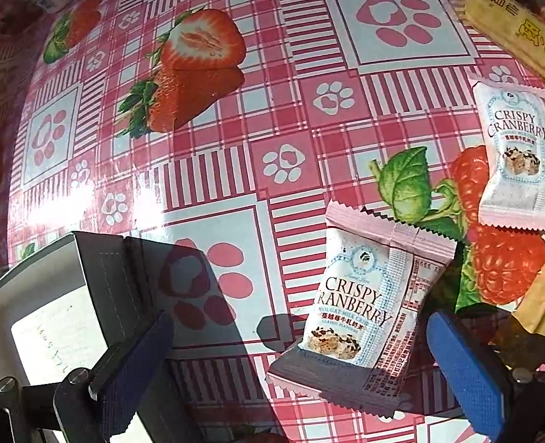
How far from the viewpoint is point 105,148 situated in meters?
0.177

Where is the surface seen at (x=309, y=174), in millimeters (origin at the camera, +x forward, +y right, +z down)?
(147, 18, -23)

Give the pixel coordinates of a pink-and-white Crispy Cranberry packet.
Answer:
[366,301]

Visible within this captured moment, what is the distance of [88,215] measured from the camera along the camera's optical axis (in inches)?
6.89

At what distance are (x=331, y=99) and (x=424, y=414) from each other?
17.6cm

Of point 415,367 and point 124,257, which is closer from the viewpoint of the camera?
point 415,367

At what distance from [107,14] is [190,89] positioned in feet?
0.501

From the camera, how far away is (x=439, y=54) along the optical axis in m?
0.137

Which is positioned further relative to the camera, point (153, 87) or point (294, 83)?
point (153, 87)

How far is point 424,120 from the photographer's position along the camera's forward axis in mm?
137

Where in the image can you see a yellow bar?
[518,31]

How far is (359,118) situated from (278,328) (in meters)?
0.113

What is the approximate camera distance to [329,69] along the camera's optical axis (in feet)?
0.491

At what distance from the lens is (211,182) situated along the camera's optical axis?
0.158m

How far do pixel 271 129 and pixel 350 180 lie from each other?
1.93 inches

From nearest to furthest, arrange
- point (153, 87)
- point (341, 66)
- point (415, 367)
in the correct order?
1. point (415, 367)
2. point (341, 66)
3. point (153, 87)

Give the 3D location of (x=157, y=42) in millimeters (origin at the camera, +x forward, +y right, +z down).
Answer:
(177, -84, -126)

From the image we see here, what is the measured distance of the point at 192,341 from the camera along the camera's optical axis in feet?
0.503

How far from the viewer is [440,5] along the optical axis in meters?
0.138
